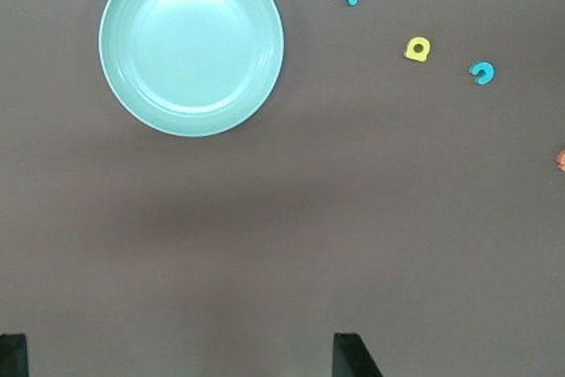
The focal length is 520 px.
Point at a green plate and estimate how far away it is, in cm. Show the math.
Pixel: (191, 40)
Edges: (109, 84), (272, 2)
Apparent size = sqrt((272 - 109)^2 + (84 - 2)^2) = 182 px
Physical size ≈ 19.6 cm
Depth = focal length * physical size / apparent size = 520 * 19.6 / 182 = 56.0 cm
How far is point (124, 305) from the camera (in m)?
0.665
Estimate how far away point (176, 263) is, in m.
0.648
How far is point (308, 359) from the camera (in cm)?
68.5
